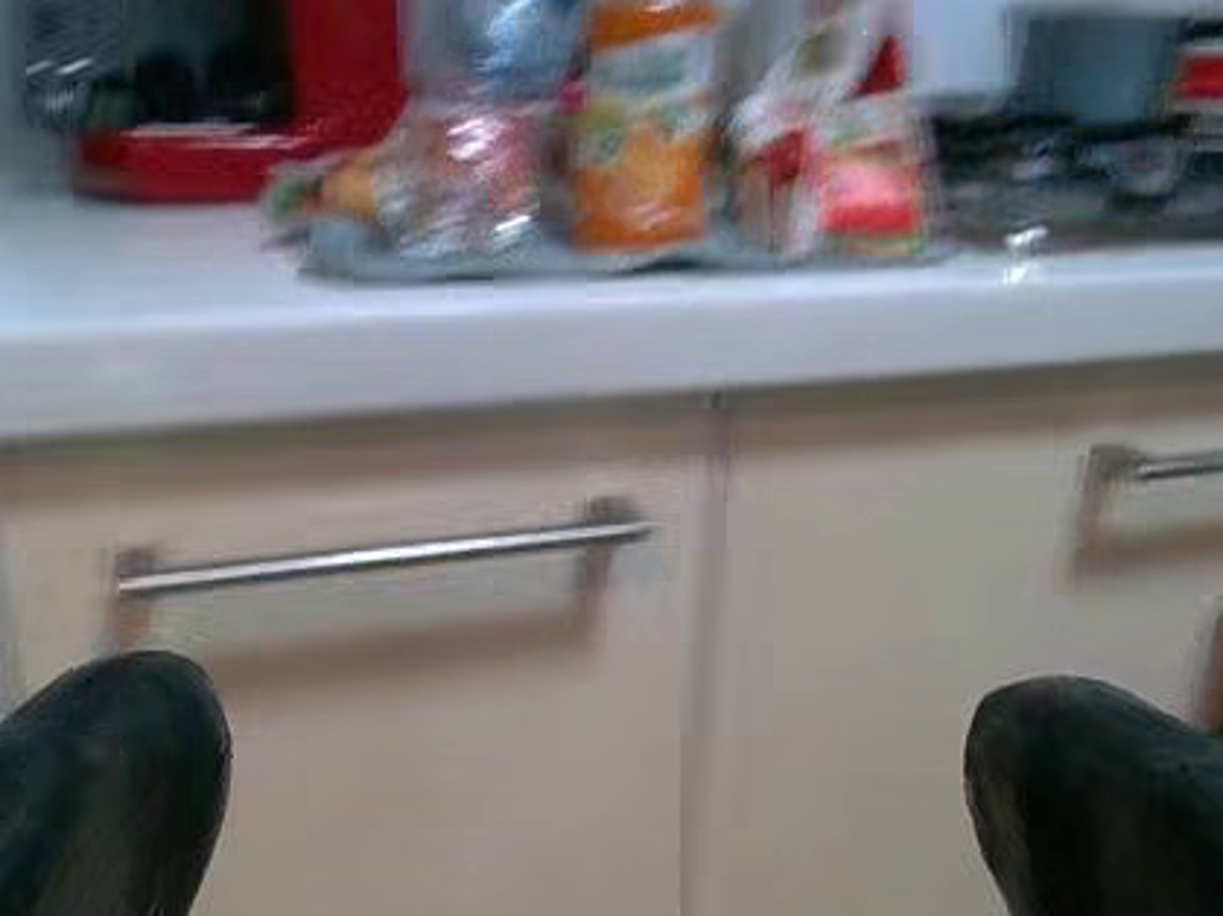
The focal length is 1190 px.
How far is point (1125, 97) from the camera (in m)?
0.819
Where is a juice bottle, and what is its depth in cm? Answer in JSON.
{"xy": [646, 121], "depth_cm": 45.8}
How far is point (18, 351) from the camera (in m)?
0.383
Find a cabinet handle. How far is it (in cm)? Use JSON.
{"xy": [605, 523], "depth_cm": 47.0}
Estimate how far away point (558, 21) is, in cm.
48.2
